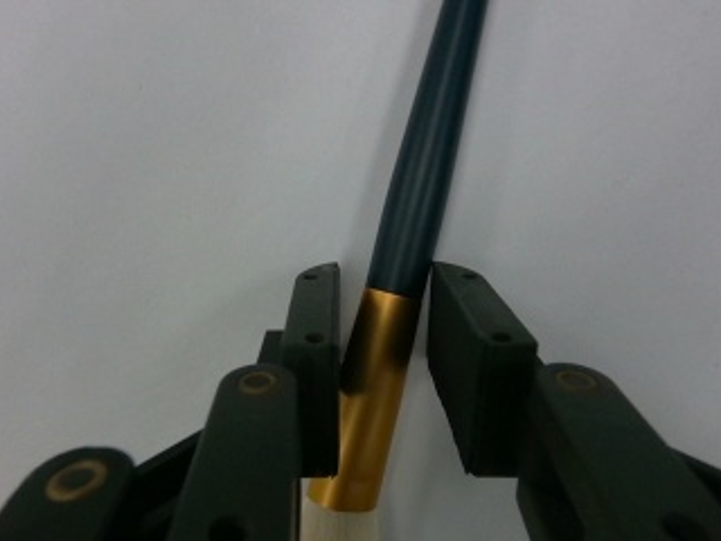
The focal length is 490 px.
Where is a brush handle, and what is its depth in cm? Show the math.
Pixel: (411, 219)
Edge pixels: (403, 138), (455, 151)
Size in the image = √((455 − 403)² + (151 − 138)²) = 54 px
Real size ≈ 1.2 cm
Depth = focal length × real size ÷ size in the image = 490 × 1.2 ÷ 54 = 10.9 cm
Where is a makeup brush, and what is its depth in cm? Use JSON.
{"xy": [339, 512], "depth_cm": 9.3}
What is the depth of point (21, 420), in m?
0.118
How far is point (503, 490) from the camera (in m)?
0.112
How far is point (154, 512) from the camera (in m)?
0.058
